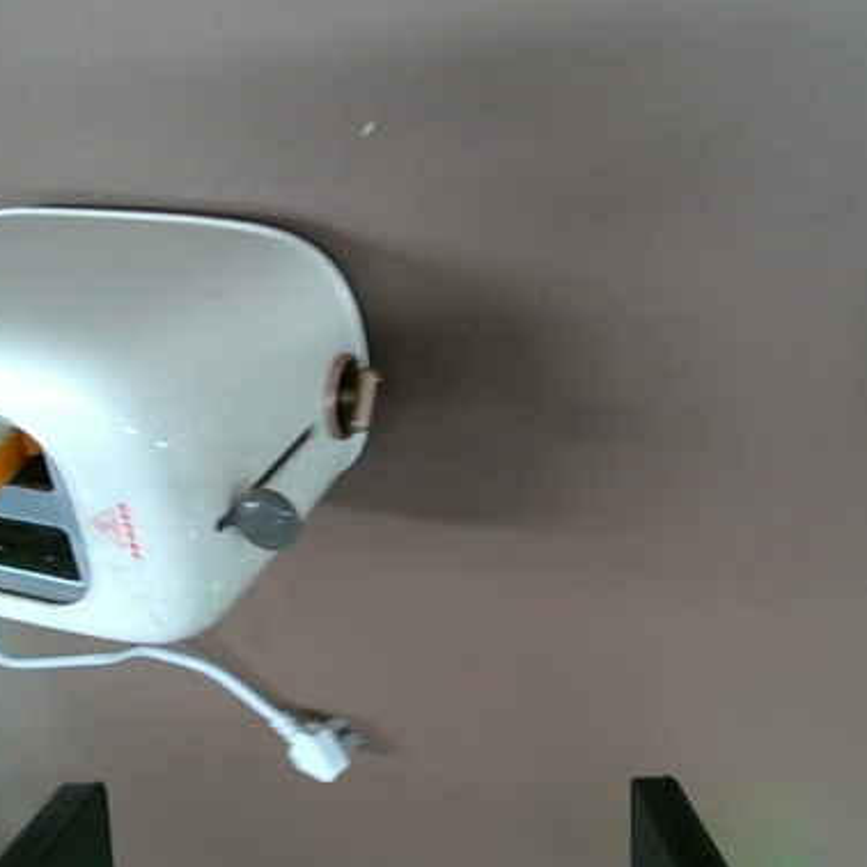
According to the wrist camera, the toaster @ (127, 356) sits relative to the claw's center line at 73 mm up.
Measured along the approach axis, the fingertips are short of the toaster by 153 mm.
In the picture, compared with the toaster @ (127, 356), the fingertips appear lower.
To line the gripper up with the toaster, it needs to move 95 mm left.
